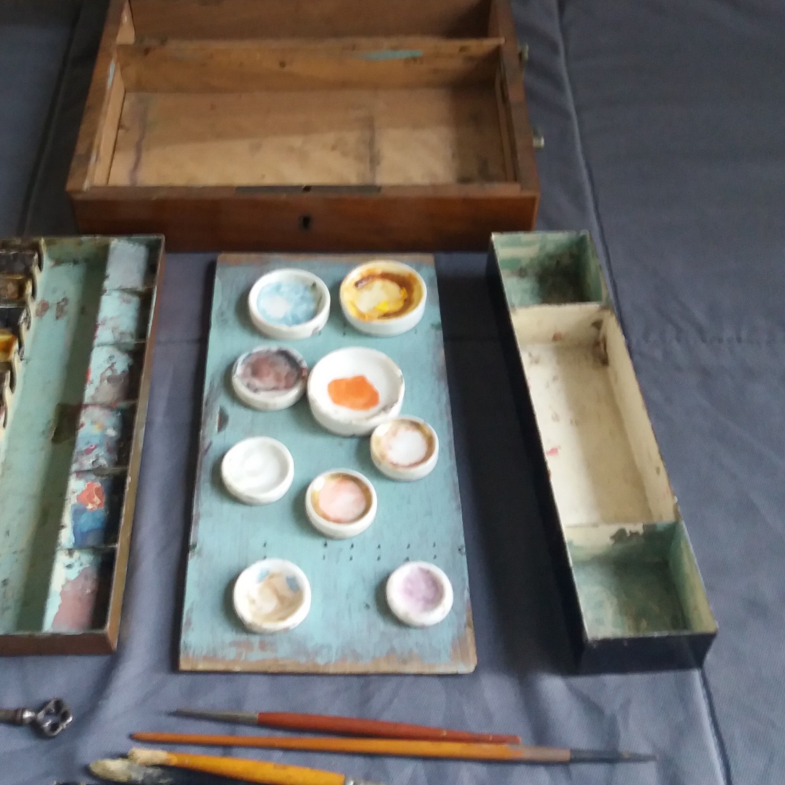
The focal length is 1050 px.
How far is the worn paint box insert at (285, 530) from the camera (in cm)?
49.1
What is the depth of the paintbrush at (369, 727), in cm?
40.1
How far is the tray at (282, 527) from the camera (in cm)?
49.1
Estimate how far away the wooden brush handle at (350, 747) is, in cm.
39.6
